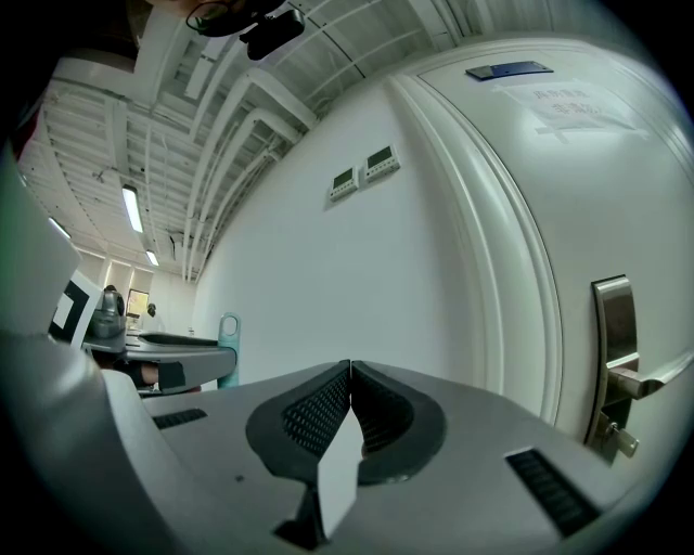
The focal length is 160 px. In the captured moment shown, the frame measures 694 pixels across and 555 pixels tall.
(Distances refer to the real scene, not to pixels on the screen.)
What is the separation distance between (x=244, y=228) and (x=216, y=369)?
1192 mm

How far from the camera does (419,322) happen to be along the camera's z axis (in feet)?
0.74

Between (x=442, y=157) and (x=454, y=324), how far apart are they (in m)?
0.28

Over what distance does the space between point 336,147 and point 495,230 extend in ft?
1.99

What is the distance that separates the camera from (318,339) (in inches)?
13.21

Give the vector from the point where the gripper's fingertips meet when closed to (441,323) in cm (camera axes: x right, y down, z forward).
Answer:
(13.6, 1.1, 9.8)

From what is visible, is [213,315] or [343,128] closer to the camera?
[343,128]

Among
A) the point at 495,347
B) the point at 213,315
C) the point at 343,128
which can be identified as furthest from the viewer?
the point at 213,315

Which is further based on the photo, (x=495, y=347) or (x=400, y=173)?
(x=400, y=173)

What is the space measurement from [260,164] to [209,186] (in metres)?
0.55

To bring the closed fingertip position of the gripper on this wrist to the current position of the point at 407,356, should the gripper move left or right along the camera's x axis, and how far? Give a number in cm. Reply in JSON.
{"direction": "right", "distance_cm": 9.4}

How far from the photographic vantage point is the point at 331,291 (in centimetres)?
34.9

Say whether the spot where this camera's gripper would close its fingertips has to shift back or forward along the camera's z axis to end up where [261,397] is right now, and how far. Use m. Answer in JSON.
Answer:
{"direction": "back", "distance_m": 0.048}

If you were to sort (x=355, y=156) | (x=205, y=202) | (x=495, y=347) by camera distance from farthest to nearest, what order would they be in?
(x=205, y=202) > (x=355, y=156) > (x=495, y=347)

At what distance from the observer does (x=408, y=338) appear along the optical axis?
228mm

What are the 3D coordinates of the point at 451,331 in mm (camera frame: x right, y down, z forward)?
(139, 72, 195)

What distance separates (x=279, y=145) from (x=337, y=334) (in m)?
1.30

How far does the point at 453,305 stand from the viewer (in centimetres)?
20.1

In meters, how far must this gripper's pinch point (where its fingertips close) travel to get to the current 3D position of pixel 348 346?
0.20

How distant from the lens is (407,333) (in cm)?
23.1

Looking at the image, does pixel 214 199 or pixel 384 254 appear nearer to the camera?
pixel 384 254

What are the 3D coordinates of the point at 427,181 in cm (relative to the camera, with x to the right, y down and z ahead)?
(15.2, -18.4, 27.0)

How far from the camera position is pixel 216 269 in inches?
57.07

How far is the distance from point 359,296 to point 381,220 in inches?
6.18

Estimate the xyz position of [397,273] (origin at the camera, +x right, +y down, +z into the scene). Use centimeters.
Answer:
(8.1, -0.7, 26.7)

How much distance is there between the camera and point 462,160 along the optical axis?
217 millimetres

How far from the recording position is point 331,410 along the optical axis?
7.9cm
